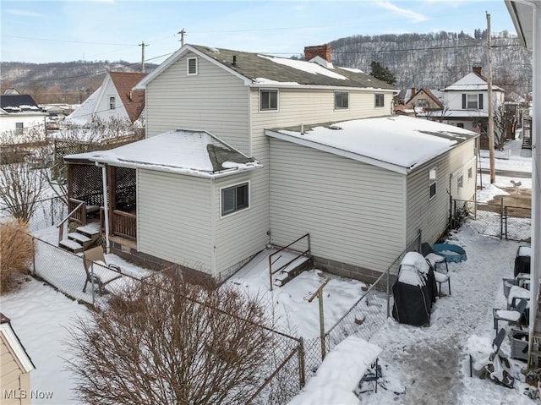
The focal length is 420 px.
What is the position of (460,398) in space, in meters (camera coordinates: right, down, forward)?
(3.22, 3.33, 7.13)

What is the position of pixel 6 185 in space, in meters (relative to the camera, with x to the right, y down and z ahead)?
(-11.66, -0.75, 18.55)

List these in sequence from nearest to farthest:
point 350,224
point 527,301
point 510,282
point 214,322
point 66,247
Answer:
point 214,322 < point 527,301 < point 510,282 < point 350,224 < point 66,247

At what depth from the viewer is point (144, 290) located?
7.05 meters

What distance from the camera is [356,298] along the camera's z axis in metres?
11.3

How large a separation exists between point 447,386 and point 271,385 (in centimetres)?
317

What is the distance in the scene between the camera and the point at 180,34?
38.7 meters

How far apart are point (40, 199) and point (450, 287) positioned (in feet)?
67.2

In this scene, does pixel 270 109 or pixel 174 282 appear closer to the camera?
pixel 174 282

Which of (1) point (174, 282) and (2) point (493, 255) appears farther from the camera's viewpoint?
(2) point (493, 255)

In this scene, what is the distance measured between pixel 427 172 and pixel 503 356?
736 cm

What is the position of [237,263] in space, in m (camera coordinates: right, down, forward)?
(-1.02, 1.86, 12.80)

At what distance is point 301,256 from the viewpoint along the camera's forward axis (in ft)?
43.0

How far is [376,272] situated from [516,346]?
4.53 m

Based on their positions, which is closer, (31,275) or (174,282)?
(174,282)

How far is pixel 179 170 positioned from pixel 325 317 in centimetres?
569

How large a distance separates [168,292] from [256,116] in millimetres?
7953

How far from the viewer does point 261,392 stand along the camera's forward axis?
24.7 feet

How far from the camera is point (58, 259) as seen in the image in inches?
500

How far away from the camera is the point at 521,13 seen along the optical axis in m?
8.78

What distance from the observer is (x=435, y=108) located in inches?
2136

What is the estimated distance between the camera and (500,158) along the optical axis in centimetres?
3809

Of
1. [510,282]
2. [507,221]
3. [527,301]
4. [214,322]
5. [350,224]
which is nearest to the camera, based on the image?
[214,322]
